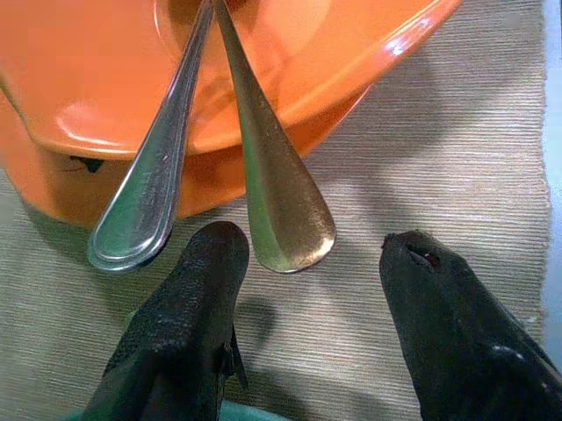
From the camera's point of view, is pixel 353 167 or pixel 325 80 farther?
pixel 353 167

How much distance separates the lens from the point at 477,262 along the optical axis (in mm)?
146

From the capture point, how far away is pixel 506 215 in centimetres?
14.5

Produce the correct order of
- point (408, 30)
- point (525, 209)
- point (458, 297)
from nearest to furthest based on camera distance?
point (458, 297), point (408, 30), point (525, 209)

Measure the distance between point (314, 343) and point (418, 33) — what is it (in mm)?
124

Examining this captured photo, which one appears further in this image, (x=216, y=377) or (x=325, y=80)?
(x=325, y=80)

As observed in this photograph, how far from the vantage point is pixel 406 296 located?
0.088 m

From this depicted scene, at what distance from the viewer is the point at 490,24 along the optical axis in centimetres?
15.6

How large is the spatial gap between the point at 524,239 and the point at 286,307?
102 mm

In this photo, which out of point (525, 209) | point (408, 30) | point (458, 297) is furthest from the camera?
point (525, 209)

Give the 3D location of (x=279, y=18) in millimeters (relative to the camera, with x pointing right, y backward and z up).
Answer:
(-2, -162, 87)

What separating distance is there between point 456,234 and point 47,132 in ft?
0.517

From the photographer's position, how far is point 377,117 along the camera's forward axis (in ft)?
0.538

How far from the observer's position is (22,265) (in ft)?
0.679

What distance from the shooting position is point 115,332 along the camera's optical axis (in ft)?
0.596

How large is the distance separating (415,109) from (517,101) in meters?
0.040

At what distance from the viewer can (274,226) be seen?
3.29 inches

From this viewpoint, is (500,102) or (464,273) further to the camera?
(500,102)

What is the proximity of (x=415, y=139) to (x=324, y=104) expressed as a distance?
75mm

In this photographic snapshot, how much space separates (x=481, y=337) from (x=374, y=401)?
0.104 m

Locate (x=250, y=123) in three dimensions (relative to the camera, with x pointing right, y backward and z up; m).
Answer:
(-0.009, -0.098, 0.024)

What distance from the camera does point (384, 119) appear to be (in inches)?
6.42

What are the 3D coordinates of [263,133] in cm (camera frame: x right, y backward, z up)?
(-0.5, -9.4, 2.0)
